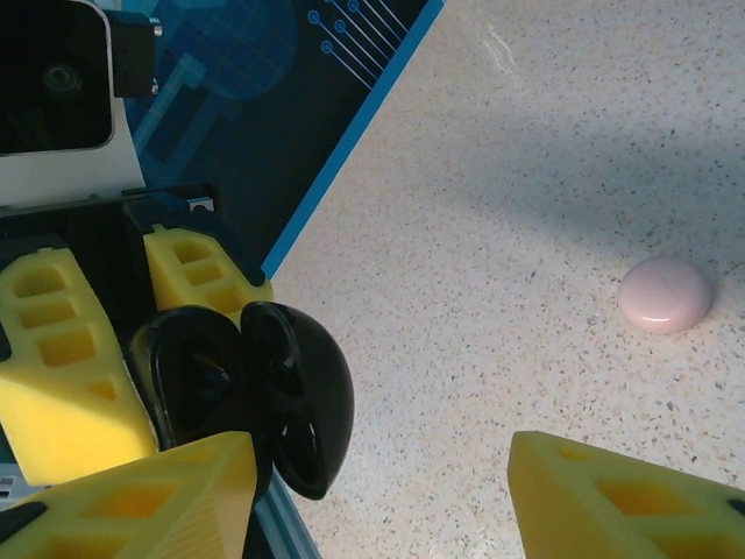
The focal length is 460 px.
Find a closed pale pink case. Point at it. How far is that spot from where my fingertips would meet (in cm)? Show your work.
Where the fingertips would meet: pixel (380, 453), depth ≈ 9.3 cm
Closed pale pink case: pixel (665, 295), depth ≈ 26.8 cm
Ahead = object depth − fingertip depth = 26.8 − 9.3 = 17.5 cm
Right of the fingertips ≈ 17.1 cm
Down from the fingertips ≈ -2.8 cm
Distance = √(ahead² + right² + down²) = √(17.5² + 17.1² + (-2.8)²) = 24.6 cm
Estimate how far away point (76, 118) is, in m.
0.129
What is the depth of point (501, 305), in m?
0.371
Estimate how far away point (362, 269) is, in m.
0.527
